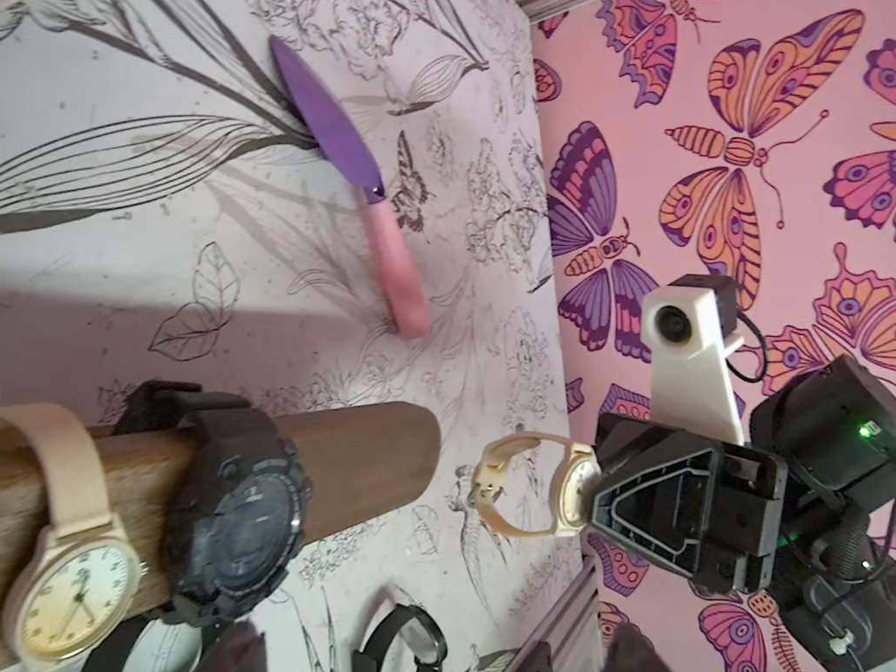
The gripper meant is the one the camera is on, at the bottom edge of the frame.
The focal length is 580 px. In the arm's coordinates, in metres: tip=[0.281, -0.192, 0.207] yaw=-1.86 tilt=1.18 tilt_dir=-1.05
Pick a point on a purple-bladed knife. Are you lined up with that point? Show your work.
Purple-bladed knife: at (341, 144)
Where the gripper would land if lowered straight down: (74, 599)
Error right in the image: about 0.162 m
Error up in the image: about 0.228 m
Image right, in the arm's axes = (cos(yaw), sin(yaw)) = (cos(-1.86), sin(-1.86)) = (-0.285, -0.958)
Image up, in the arm's axes = (-sin(yaw), cos(yaw)) = (0.958, -0.285)
Move = error right * image right + error up * image up = 0.162 * (-0.285, -0.958) + 0.228 * (0.958, -0.285) = (0.172, -0.220) m
Goal = tip + move = (0.281, -0.192) + (0.172, -0.220) = (0.453, -0.412) m
Distance to move = sqrt(0.172^2 + (-0.220)^2) = 0.279 m
Lined up (within 0.02 m)? 0.279 >= 0.02, so no
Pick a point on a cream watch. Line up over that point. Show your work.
Cream watch: at (76, 587)
Where the gripper would land if lowered straight down: (74, 599)
Error right in the image: about 0.000 m
Error up in the image: about 0.003 m
Image right, in the arm's axes = (cos(yaw), sin(yaw)) = (cos(-1.86), sin(-1.86)) = (-0.285, -0.958)
Image up, in the arm's axes = (-sin(yaw), cos(yaw)) = (0.958, -0.285)
Move = error right * image right + error up * image up = 0.000 * (-0.285, -0.958) + 0.003 * (0.958, -0.285) = (0.003, -0.001) m
Goal = tip + move = (0.281, -0.192) + (0.003, -0.001) = (0.284, -0.193) m
Distance to move = sqrt(0.003^2 + (-0.001)^2) = 0.003 m
Lined up before the move (within 0.02 m)? 0.003 < 0.02, so yes
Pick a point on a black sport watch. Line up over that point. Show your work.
Black sport watch: at (232, 544)
Where the gripper would land if lowered straight down: (74, 599)
Error right in the image: about 0.042 m
Error up in the image: about 0.010 m
Image right, in the arm's axes = (cos(yaw), sin(yaw)) = (cos(-1.86), sin(-1.86)) = (-0.285, -0.958)
Image up, in the arm's axes = (-sin(yaw), cos(yaw)) = (0.958, -0.285)
Move = error right * image right + error up * image up = 0.042 * (-0.285, -0.958) + 0.010 * (0.958, -0.285) = (-0.002, -0.043) m
Goal = tip + move = (0.281, -0.192) + (-0.002, -0.043) = (0.279, -0.235) m
Distance to move = sqrt((-0.002)^2 + (-0.043)^2) = 0.043 m
Lined up before the move (within 0.02 m)? 0.043 >= 0.02, so no
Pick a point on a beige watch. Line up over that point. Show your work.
Beige watch: at (578, 472)
Where the gripper would land if lowered straight down: (74, 599)
Error right in the image: about 0.181 m
Error up in the image: about 0.033 m
Image right, in the arm's axes = (cos(yaw), sin(yaw)) = (cos(-1.86), sin(-1.86)) = (-0.285, -0.958)
Image up, in the arm's axes = (-sin(yaw), cos(yaw)) = (0.958, -0.285)
Move = error right * image right + error up * image up = 0.181 * (-0.285, -0.958) + 0.033 * (0.958, -0.285) = (-0.020, -0.183) m
Goal = tip + move = (0.281, -0.192) + (-0.020, -0.183) = (0.261, -0.375) m
Distance to move = sqrt((-0.020)^2 + (-0.183)^2) = 0.184 m
Lined up before the move (within 0.02 m)? 0.184 >= 0.02, so no
